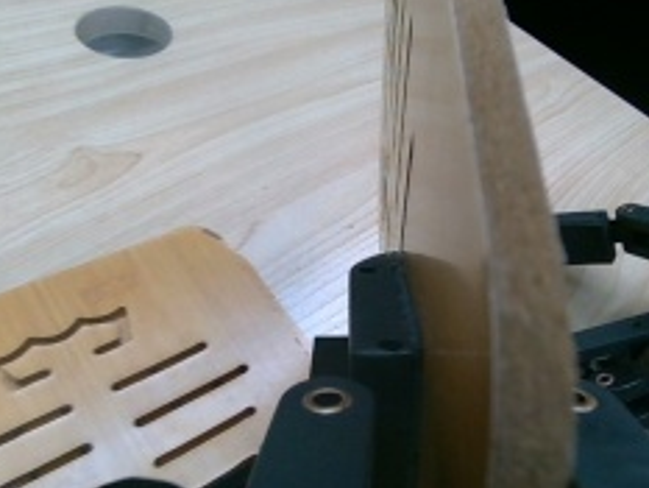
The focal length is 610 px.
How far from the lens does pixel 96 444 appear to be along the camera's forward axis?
7.28 inches

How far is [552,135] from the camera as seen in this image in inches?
13.88

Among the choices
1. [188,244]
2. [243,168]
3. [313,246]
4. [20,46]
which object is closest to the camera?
[188,244]

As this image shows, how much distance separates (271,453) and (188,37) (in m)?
0.317

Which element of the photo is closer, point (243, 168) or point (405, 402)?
point (405, 402)

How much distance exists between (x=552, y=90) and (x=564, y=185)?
0.295 feet

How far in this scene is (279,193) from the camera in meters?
0.279

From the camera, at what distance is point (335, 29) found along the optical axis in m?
0.380

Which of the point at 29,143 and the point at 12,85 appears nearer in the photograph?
the point at 29,143

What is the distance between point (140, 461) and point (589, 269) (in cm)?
21.7

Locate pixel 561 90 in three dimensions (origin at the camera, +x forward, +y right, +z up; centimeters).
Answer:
(38.5, 15.2, 9.8)

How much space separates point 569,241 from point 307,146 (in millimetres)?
132

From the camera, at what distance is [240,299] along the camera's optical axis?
9.00 inches

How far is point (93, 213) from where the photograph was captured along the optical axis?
0.252m

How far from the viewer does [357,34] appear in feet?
1.248

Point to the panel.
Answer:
(486, 257)

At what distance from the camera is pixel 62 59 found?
0.311m

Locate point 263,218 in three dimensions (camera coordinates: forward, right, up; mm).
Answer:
(267, -26, 11)
